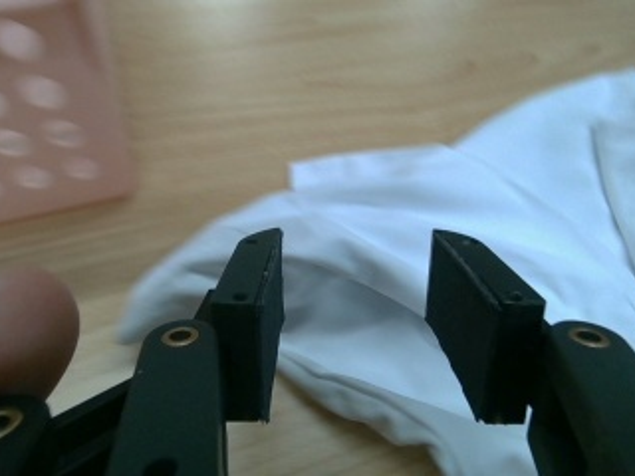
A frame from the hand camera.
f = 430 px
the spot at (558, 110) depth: 22 centimetres.
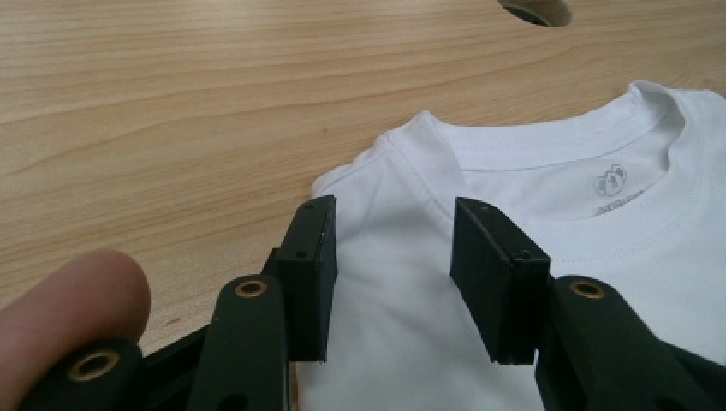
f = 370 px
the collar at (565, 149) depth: 16 centimetres.
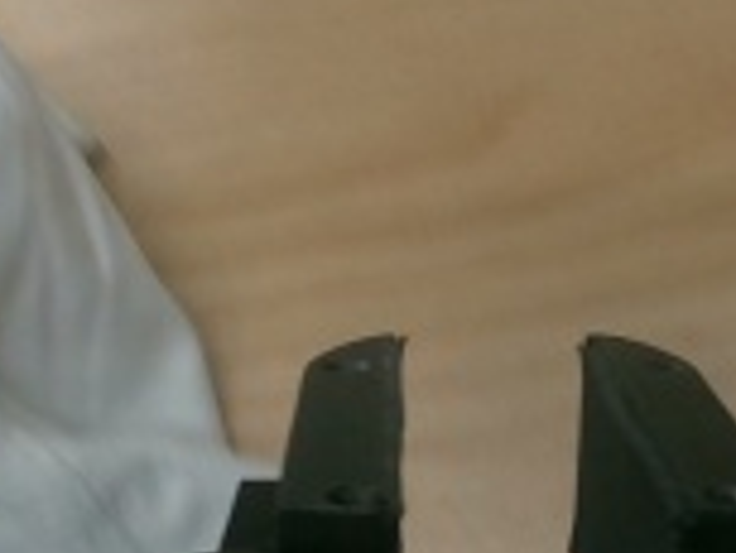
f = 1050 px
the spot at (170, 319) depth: 17 centimetres.
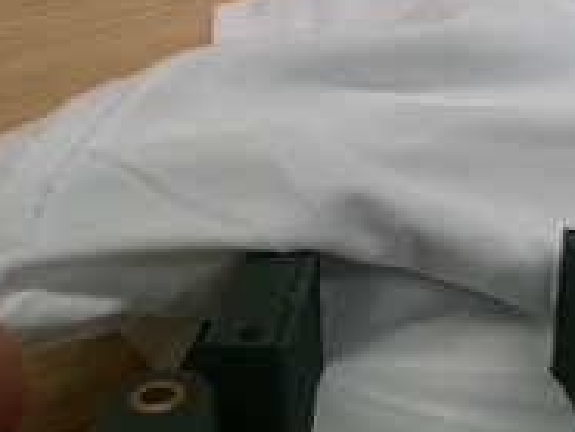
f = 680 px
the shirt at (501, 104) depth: 12 centimetres.
